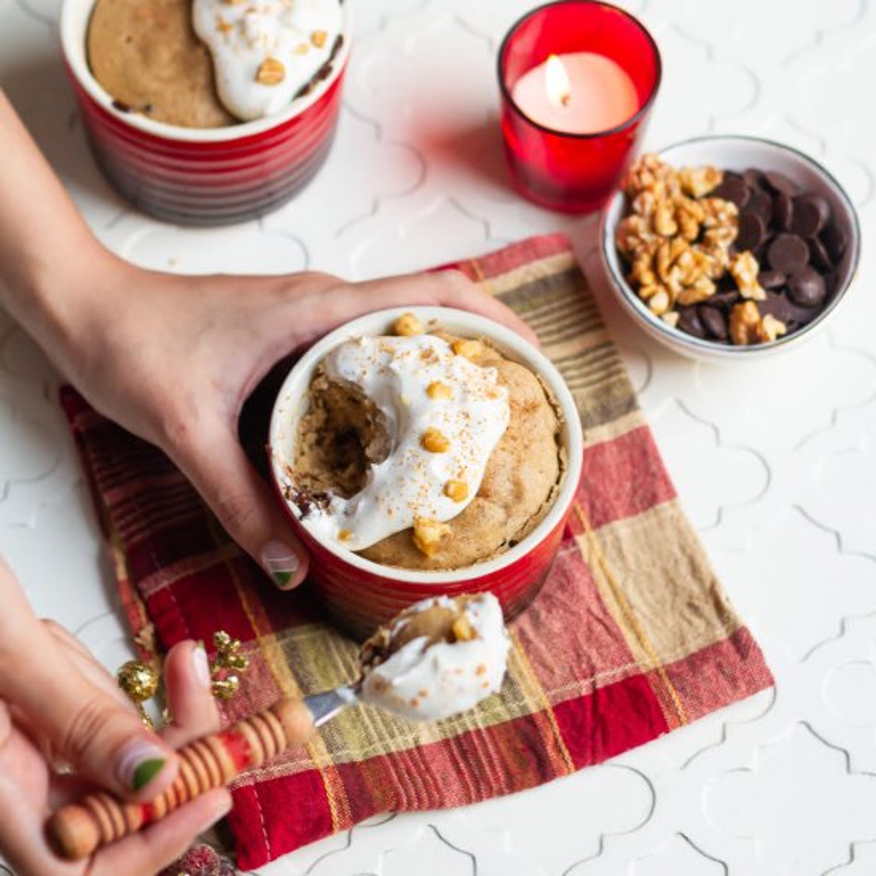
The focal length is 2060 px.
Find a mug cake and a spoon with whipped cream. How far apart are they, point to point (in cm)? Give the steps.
Mug cake: at (424, 461), depth ≈ 61.0 cm
Spoon with whipped cream: at (389, 680), depth ≈ 56.6 cm
Gap across the image ≈ 6.1 cm
Depth gap = 61.0 − 56.6 = 4.4 cm
Straight-line distance = √(gap across the image² + depth gap²) = √(6.1² + 4.4²) = 7.5 cm
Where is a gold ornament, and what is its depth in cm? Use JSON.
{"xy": [226, 664], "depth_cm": 66.5}
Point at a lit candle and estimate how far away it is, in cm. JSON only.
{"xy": [577, 93], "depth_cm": 75.2}
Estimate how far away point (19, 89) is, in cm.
77.4
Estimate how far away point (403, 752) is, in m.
0.659
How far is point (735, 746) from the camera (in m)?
0.672
